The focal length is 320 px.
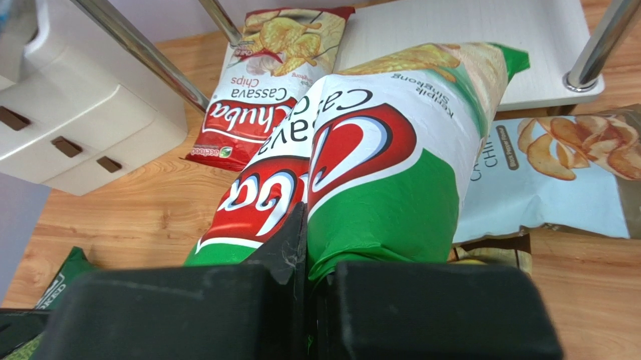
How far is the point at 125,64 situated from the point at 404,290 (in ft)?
1.906

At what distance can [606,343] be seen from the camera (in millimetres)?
312

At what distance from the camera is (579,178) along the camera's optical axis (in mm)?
277

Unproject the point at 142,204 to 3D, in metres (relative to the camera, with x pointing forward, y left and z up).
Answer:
(0.571, 0.308, -0.046)

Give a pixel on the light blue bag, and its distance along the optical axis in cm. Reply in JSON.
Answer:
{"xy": [541, 187], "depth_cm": 28.9}

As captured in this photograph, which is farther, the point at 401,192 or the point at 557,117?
the point at 557,117

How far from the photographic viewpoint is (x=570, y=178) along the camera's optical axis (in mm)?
280

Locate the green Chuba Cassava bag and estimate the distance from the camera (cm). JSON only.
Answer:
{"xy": [376, 150], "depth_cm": 11.4}

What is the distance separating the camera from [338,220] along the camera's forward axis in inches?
3.96

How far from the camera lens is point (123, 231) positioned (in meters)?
0.562

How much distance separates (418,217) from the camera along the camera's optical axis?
105mm

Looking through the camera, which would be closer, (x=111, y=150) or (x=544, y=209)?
(x=544, y=209)

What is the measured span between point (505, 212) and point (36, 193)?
83.0cm

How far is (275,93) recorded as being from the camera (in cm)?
40.8

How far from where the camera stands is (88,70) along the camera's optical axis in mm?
425

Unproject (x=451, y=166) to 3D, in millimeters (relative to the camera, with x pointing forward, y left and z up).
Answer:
(124, -52, 5)

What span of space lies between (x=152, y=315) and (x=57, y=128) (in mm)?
582

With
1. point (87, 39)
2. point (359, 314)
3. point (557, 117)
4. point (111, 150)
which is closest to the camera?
point (359, 314)

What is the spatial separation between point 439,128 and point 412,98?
0.054 ft
